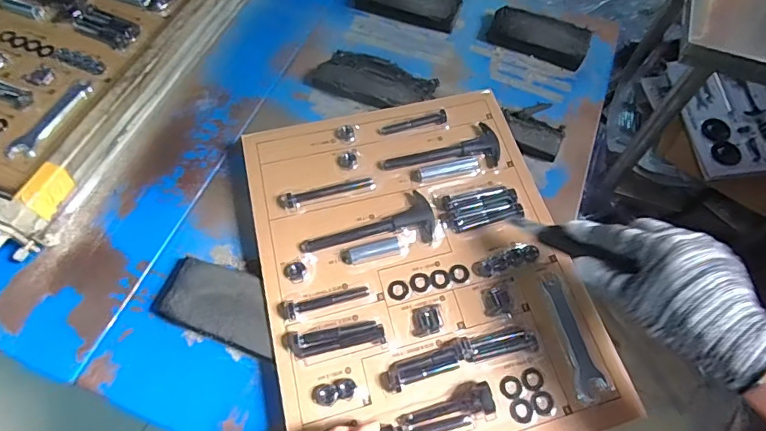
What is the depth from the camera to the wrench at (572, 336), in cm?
45.0
